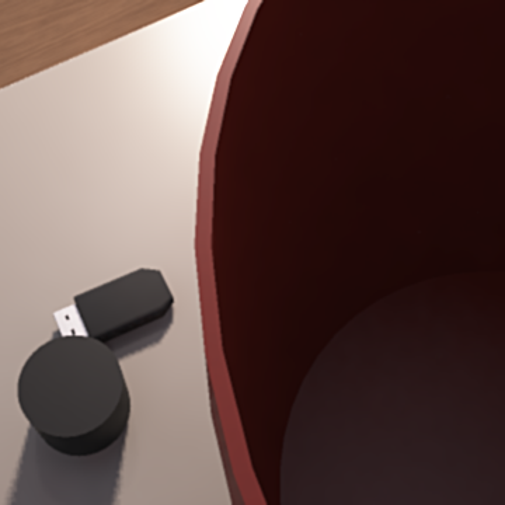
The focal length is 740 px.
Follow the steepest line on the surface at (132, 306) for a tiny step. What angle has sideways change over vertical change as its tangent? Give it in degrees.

90 deg.

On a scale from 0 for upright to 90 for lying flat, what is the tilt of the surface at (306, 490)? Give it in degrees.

90 deg.

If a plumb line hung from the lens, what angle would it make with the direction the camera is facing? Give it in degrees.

29 deg.

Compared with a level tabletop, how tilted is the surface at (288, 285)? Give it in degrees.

81 deg.

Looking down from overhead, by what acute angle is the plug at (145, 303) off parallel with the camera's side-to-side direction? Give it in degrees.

27 deg.

